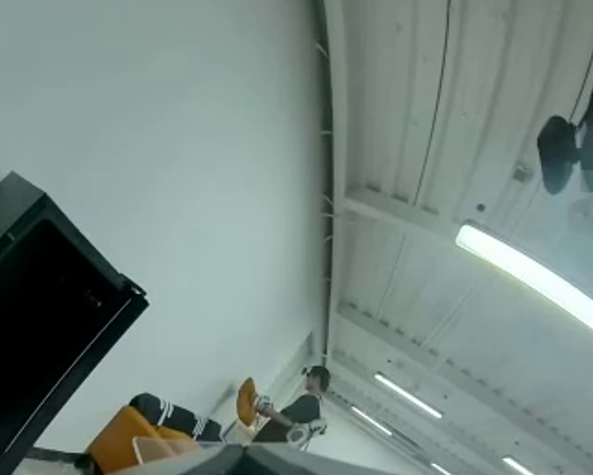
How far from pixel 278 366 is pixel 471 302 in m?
2.16

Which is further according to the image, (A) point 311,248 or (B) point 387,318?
(B) point 387,318

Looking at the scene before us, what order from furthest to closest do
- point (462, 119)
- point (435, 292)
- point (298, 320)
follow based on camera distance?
point (298, 320) > point (435, 292) > point (462, 119)

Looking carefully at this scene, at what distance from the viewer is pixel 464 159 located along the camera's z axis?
1714mm

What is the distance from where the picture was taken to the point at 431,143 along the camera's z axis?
5.873 ft

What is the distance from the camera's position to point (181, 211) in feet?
4.00

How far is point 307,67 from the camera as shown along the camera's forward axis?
1642 millimetres

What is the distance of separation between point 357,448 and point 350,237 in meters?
4.50

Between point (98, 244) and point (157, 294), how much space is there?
42.9 cm

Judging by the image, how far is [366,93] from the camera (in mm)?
1824

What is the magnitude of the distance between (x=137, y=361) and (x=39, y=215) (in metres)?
1.12

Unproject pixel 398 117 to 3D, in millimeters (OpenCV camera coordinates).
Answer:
(653, -782, 1821)

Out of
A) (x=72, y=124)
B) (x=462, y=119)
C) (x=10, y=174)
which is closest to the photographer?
(x=10, y=174)

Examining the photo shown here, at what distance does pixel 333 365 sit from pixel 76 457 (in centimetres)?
445.5

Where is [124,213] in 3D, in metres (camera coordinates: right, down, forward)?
(-0.651, -0.122, 0.973)

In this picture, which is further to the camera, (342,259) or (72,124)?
(342,259)

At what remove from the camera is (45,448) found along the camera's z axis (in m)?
0.75

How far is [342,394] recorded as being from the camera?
503.4 centimetres

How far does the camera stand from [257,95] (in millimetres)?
1395

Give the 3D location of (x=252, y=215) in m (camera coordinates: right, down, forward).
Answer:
(-0.260, -0.136, 1.679)

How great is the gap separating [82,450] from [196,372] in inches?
36.53

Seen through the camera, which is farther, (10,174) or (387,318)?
(387,318)

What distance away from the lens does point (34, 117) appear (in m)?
0.60
